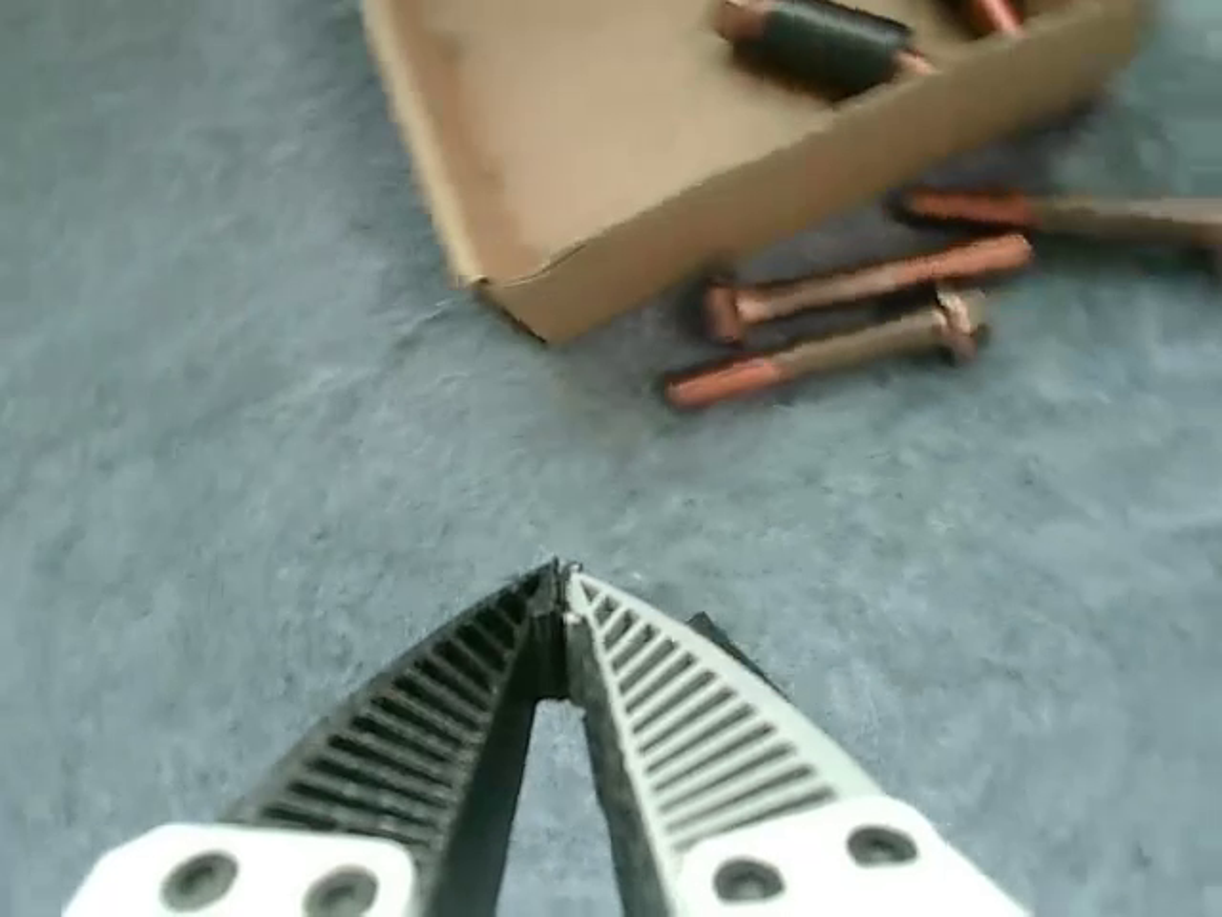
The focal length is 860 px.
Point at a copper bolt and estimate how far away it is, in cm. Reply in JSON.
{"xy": [732, 306], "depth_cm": 20.6}
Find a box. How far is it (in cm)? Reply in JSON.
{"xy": [600, 153], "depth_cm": 23.5}
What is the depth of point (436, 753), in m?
0.092
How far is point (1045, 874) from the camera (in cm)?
18.6
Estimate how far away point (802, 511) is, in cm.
20.9
